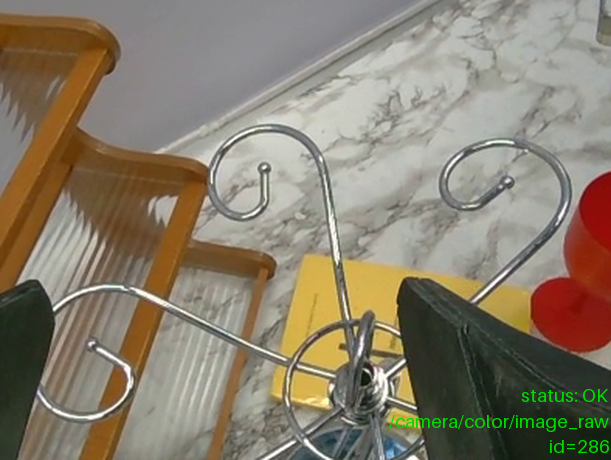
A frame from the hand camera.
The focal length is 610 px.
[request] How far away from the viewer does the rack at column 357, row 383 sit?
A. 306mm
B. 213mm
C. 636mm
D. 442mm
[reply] B
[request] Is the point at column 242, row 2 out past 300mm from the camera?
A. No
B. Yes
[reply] B
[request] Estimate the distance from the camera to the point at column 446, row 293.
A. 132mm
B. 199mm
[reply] A
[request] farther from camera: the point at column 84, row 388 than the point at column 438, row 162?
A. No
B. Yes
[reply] A
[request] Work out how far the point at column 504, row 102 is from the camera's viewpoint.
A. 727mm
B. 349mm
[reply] A
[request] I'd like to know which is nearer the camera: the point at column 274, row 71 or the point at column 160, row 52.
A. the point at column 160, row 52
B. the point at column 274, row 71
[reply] A
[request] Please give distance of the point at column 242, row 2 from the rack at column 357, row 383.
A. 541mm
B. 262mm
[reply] A
